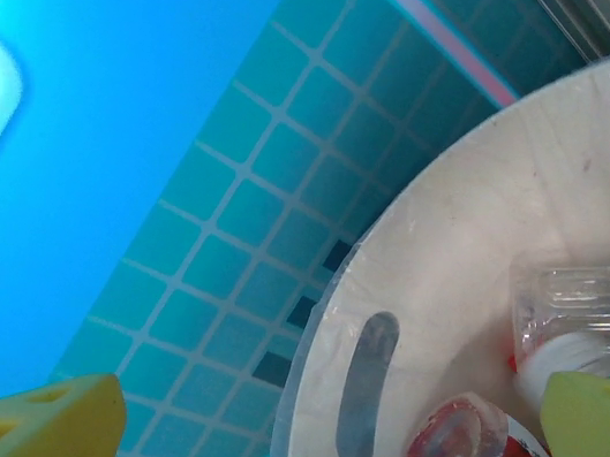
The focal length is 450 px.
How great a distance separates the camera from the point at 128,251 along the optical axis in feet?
0.813

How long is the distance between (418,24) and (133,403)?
0.926 feet

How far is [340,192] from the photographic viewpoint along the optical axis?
27.8 cm

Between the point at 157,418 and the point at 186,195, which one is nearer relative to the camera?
the point at 186,195

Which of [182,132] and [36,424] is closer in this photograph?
[36,424]

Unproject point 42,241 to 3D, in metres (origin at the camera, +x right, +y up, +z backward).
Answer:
(-0.133, -0.006, -0.233)

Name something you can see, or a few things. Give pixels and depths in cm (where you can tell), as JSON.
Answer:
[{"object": "blue-label bottle", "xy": [600, 318]}, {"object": "red-label bottle", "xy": [473, 455], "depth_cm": 21.0}]

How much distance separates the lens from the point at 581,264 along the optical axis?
0.864 ft

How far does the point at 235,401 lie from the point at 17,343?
13.0 centimetres

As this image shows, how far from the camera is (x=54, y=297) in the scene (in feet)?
0.796

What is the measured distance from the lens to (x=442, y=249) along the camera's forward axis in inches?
10.05

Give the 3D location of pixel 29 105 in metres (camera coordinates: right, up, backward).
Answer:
(-0.129, 0.058, -0.215)

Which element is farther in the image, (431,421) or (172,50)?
(431,421)

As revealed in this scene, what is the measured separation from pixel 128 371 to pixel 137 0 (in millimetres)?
200

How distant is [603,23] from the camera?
275 millimetres

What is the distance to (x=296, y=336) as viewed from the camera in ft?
0.972

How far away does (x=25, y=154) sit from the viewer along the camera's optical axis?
8.68 inches
